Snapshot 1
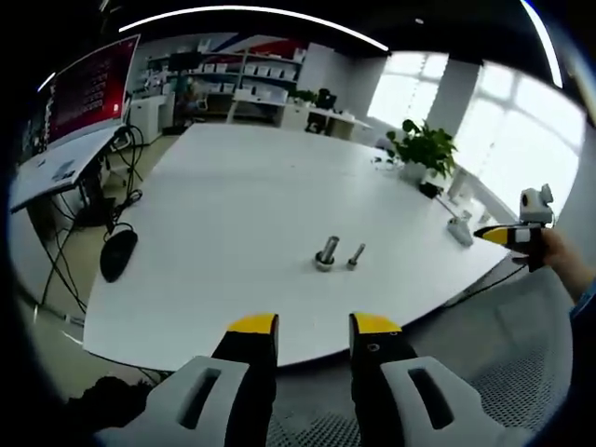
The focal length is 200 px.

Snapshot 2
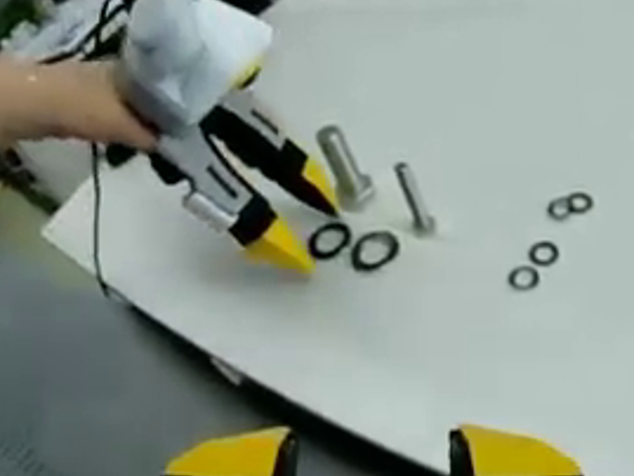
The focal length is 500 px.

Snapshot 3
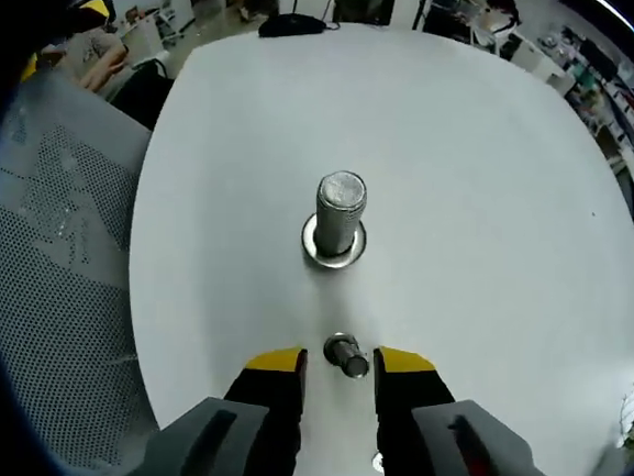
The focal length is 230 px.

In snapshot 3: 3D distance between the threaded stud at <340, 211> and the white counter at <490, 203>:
166 mm
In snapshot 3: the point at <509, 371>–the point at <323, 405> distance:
149 mm
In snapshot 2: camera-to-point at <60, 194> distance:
2301 mm
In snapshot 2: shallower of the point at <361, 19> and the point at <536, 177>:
the point at <536, 177>
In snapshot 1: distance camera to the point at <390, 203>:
663 mm
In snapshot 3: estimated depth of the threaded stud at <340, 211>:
86 mm
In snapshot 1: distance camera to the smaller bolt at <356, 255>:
372 mm
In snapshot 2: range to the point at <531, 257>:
294 mm
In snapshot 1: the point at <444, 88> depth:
2053 mm
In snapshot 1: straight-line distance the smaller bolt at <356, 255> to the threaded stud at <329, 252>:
67 mm
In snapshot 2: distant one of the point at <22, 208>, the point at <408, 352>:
the point at <22, 208>
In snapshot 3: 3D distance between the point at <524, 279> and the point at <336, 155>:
196 mm
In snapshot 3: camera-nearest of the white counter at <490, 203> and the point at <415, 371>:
the point at <415, 371>
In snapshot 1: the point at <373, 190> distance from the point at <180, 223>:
641 mm
